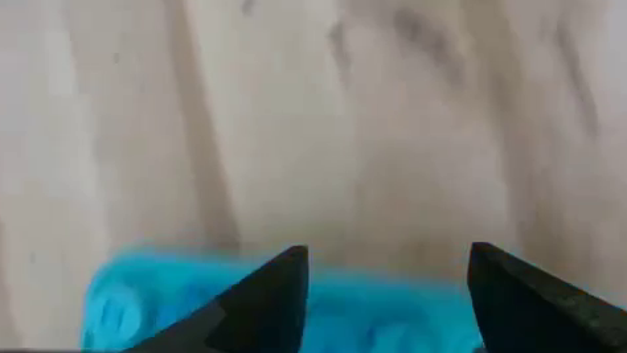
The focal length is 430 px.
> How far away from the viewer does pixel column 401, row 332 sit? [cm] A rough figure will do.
Approx. 12 centimetres
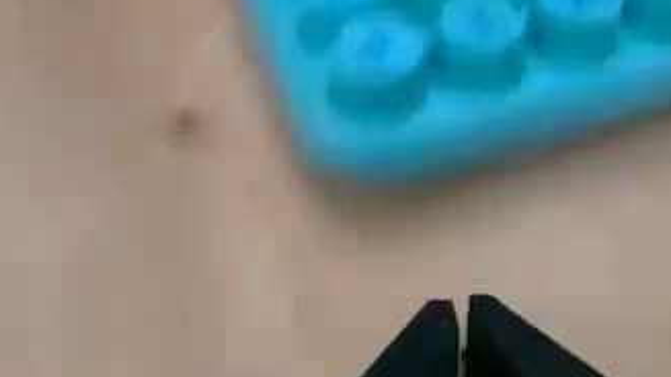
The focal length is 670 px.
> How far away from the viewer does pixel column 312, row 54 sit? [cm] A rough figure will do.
Approx. 12 centimetres
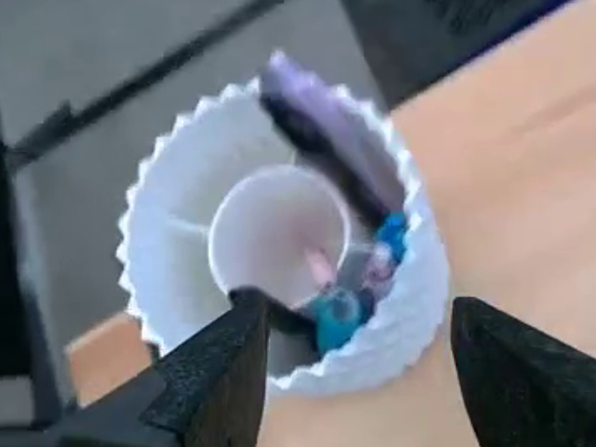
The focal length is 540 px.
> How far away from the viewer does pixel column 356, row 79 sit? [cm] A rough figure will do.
Approx. 134 centimetres
